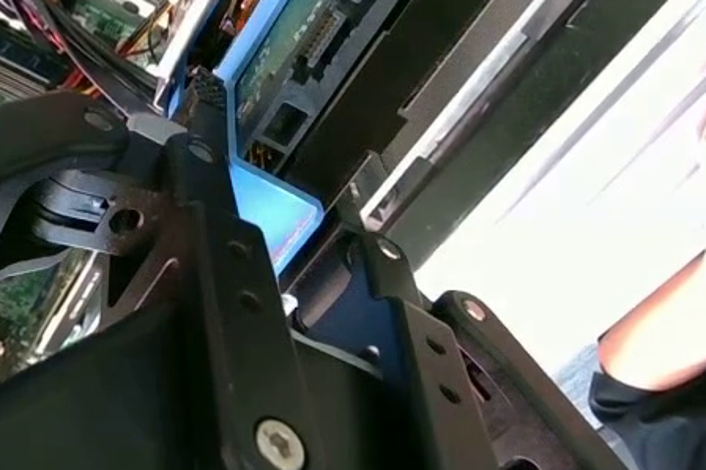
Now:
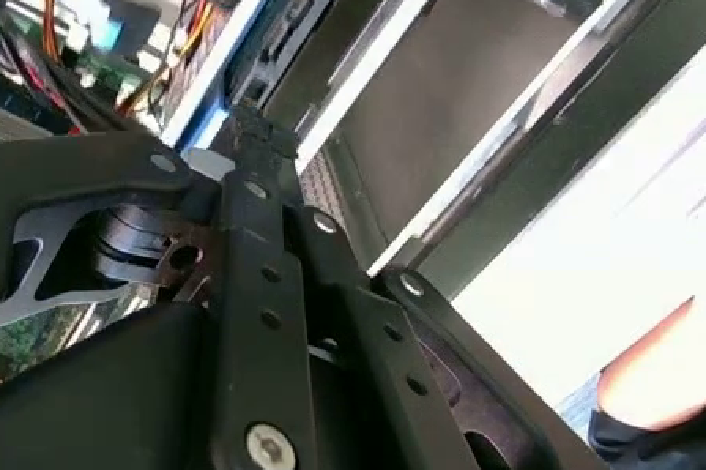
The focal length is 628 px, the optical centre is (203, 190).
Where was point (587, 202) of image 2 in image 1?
[591, 156]
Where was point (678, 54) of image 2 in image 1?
out of view
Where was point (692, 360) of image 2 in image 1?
[695, 320]
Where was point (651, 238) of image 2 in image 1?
[656, 193]
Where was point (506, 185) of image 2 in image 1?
[515, 98]
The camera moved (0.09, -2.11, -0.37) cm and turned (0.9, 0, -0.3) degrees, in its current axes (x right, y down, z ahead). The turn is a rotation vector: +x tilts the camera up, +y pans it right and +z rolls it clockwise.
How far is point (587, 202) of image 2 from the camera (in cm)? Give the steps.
Match in image 1: (591, 156)
Lens distortion: small
With the camera's turn undone = (591, 156) rotated by (-0.9, 0, 0.3) degrees = (591, 168)
Disparity in y = 168 − 202 = -34 px
Pixels from centre = 168 − 190 = -22 px
Depth = (focal length × move down − pixels from centre × move ahead) / disparity = (628 × (-2.11) − (-22) × (-0.37)) / (-34) = (-1325.08 − 8.14) / (-34) = -1333.22 / (-34) = 39.2 cm
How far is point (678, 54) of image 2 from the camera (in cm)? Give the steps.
Match in image 1: out of view, so can't triangulate
Estimated depth ≈ 15.8 cm
